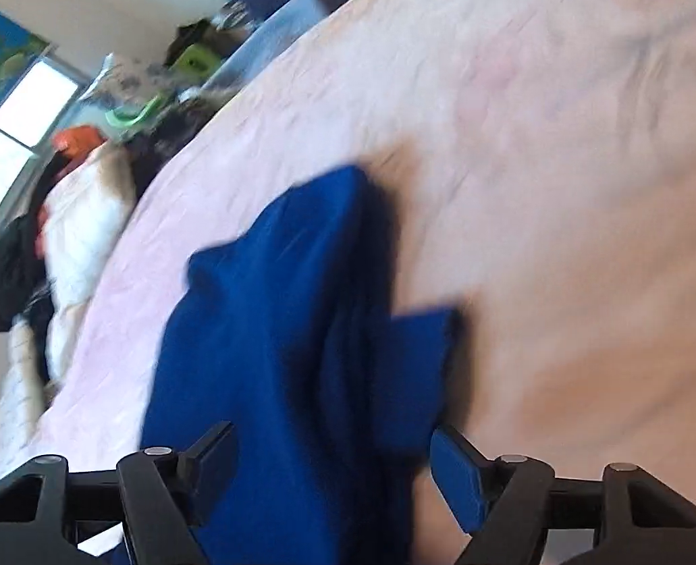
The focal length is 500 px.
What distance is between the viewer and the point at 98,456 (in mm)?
474

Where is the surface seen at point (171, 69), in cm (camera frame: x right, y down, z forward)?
(-90.5, -111.9, 232.8)

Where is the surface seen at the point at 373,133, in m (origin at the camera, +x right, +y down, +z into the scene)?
(0.019, -0.107, 0.350)

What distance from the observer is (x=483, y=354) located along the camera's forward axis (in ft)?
0.627

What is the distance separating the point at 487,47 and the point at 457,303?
0.609 feet

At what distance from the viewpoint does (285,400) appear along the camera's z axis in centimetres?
21.3

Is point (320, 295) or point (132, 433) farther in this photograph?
point (132, 433)

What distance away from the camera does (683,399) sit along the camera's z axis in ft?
0.402

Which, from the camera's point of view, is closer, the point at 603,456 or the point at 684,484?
the point at 684,484

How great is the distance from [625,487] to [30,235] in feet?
4.408

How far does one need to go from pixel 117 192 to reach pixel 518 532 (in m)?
0.954

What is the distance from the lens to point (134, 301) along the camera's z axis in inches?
24.37

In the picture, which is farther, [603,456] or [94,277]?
[94,277]

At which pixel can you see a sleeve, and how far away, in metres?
[418,362], 0.202 metres

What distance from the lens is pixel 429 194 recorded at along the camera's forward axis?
26.7 cm

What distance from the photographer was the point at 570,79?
0.726 feet

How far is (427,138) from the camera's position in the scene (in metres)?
0.295

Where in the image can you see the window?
(1, 145)

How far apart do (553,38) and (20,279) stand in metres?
1.309
